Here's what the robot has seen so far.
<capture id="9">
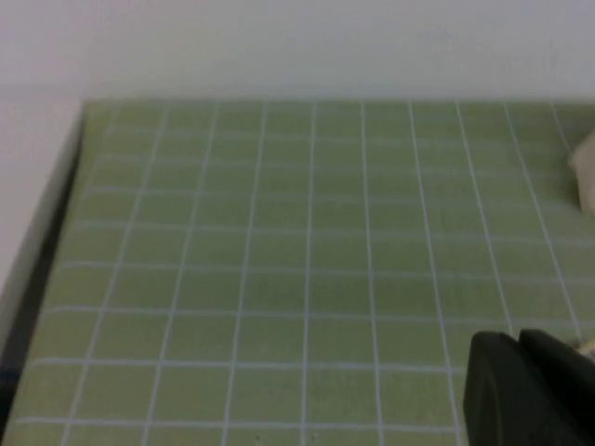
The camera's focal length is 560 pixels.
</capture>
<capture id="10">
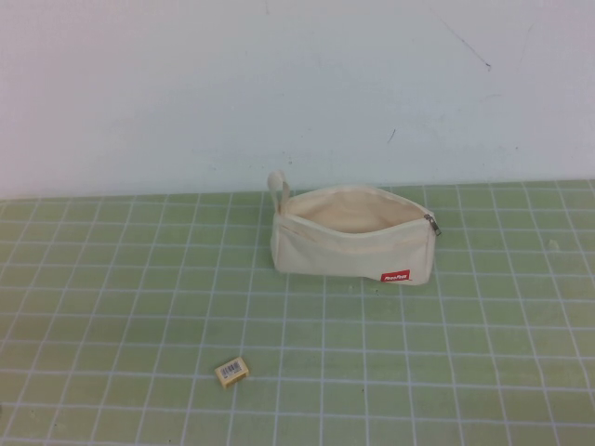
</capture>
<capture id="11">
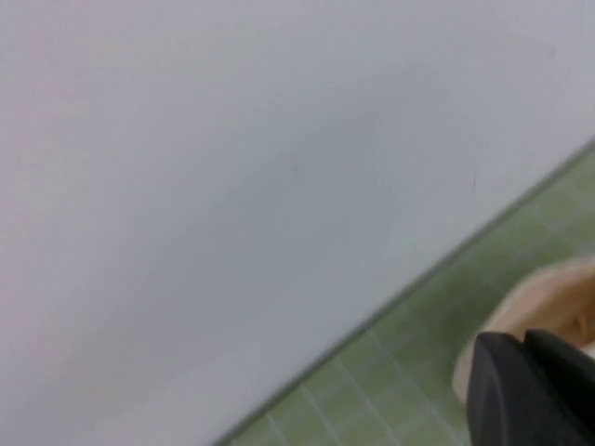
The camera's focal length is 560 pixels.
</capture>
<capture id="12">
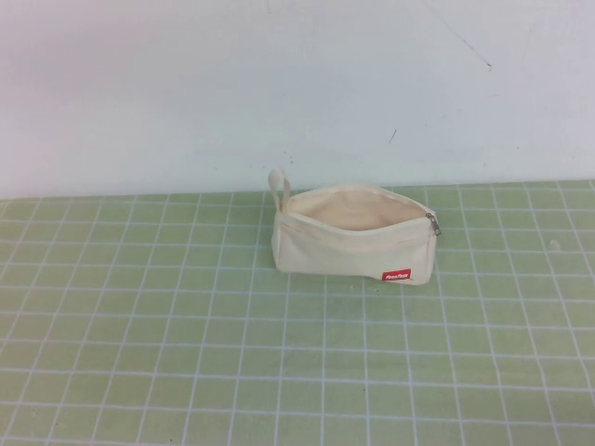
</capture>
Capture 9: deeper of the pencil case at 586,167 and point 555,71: point 555,71
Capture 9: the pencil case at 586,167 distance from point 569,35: 6.1 inches
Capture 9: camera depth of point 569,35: 21.5 inches
